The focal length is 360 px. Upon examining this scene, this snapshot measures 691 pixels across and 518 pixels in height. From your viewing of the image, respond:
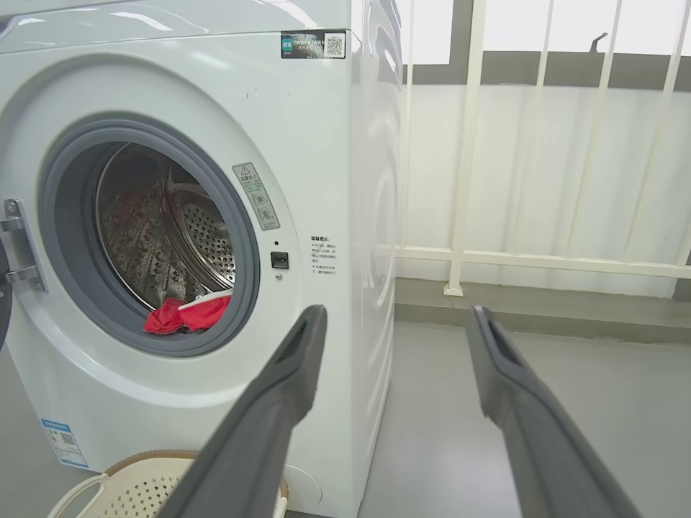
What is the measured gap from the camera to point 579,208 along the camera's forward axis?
43.30 inches

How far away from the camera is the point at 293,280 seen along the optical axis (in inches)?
18.02

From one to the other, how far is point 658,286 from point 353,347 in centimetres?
139.7

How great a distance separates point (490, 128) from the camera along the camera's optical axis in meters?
1.135

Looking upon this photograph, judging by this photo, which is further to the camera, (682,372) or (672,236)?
(672,236)

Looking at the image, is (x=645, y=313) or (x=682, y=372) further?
(x=645, y=313)

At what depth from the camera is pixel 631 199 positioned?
3.575 feet

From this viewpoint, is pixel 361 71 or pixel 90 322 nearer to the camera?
pixel 361 71

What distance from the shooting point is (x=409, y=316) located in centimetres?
121.2

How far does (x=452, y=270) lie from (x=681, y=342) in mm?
815

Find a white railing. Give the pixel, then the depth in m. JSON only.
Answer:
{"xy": [571, 260], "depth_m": 1.135}

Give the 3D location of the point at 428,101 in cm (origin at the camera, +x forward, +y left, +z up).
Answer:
(113.2, -27.2, 52.2)

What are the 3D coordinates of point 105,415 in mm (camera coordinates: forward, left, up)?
(605, 393, -257)

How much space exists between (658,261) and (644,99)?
1.853ft

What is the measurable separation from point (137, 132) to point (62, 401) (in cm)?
48.8

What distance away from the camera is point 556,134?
108.9 centimetres

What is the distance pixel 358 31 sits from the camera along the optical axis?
13.84 inches

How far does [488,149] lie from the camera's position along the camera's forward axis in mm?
1156
